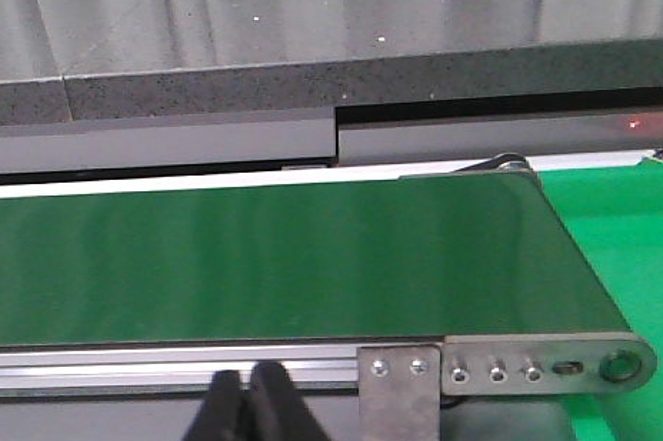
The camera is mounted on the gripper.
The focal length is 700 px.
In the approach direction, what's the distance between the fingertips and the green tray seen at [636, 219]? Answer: 335 millimetres.
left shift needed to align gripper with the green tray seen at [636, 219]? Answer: No.
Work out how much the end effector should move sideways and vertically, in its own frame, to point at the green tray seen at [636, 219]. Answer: Right by 257 millimetres, then down by 86 millimetres.
